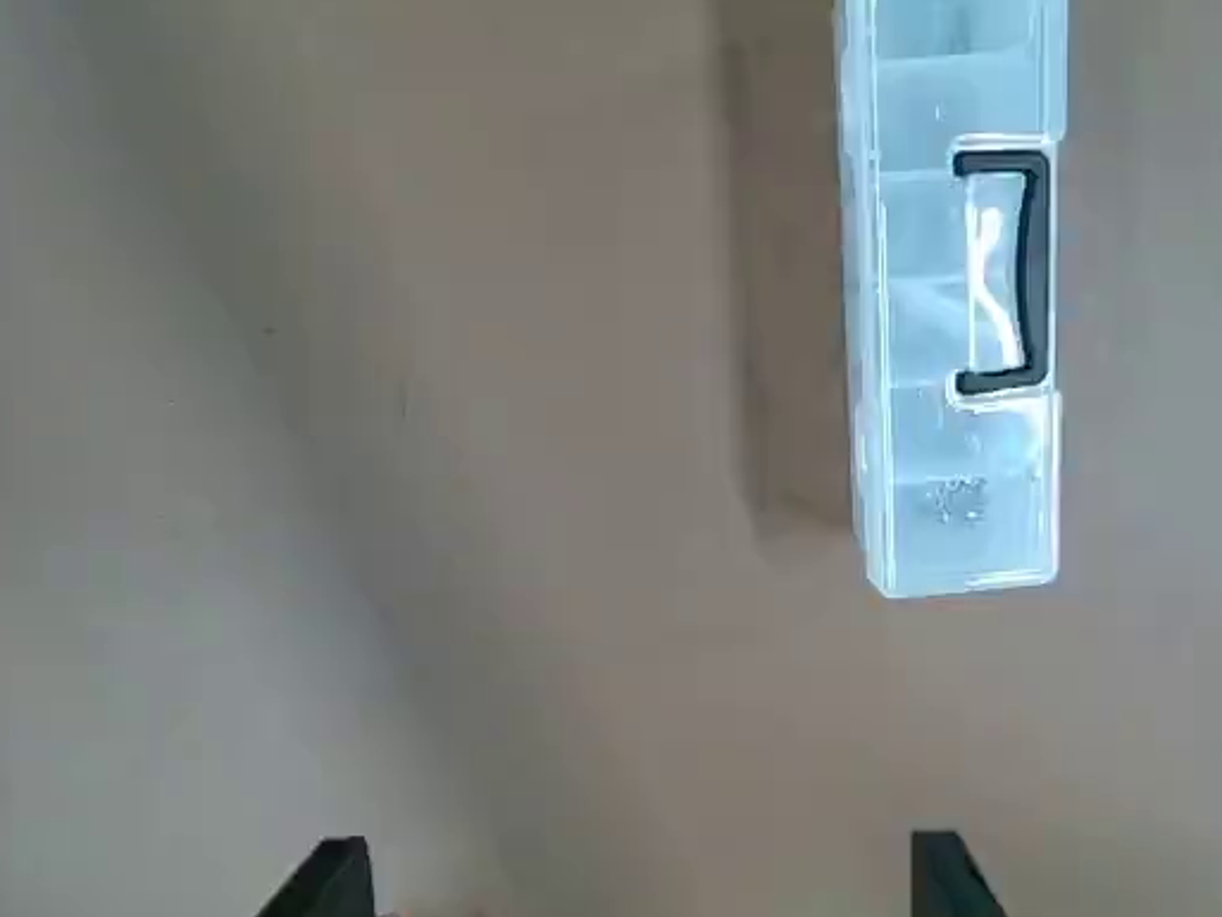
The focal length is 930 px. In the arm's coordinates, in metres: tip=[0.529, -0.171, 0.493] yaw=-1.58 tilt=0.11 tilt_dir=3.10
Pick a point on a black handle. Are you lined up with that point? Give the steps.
Black handle: at (1035, 239)
Spot straight below the gripper: (692, 438)
Error right in the picture ≈ 0.183 m
Error up in the picture ≈ 0.122 m
Picture right, in the arm's axes = (cos(yaw), sin(yaw)) = (cos(-1.58), sin(-1.58)) = (-0.009, -1.000)
Picture up, in the arm's axes = (-sin(yaw), cos(yaw)) = (1.000, -0.009)
Move = error right × picture right + error up × picture up = 0.183 × (-0.009, -1.000) + 0.122 × (1.000, -0.009) = (0.120, -0.184) m
Goal = tip + move = (0.529, -0.171) + (0.120, -0.184) = (0.649, -0.355) m
Length of the move = √(0.120² + (-0.184)²) = 0.220 m
Lined up (within 0.02 m)? 0.220 ≥ 0.02, so no
